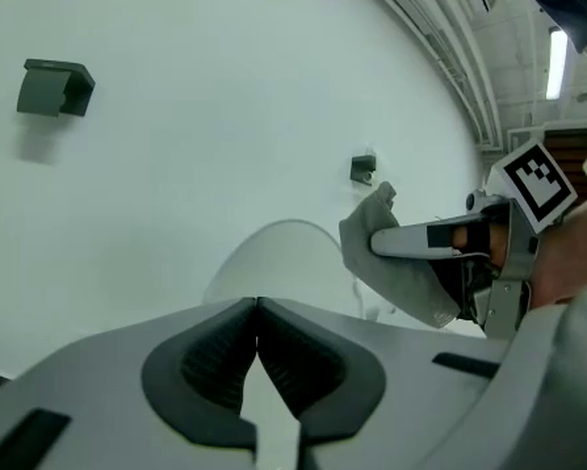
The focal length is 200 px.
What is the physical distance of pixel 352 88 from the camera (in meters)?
0.793

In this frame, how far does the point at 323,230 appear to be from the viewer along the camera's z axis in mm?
378

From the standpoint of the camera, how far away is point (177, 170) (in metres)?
0.455

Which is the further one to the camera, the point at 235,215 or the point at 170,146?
the point at 235,215

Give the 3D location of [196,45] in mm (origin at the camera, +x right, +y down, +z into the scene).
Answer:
(-283, -591, 398)

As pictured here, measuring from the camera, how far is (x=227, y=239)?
565 millimetres

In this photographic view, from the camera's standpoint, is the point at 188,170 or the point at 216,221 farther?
the point at 216,221

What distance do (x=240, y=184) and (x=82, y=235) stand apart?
47.1 centimetres

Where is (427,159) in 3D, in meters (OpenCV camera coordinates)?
(0.977, -0.498, 1.262)

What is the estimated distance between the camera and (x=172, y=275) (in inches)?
19.19

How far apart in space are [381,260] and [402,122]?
1243mm

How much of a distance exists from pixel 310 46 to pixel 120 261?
3.509 feet

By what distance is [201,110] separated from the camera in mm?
460

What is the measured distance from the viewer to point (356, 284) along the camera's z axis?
41.0cm

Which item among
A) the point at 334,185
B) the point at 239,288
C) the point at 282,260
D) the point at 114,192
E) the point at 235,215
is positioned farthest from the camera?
the point at 334,185

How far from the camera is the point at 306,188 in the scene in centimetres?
70.7

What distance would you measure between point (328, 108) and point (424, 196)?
95.9 cm

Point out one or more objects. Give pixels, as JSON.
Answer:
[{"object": "cloth", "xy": [407, 282]}]
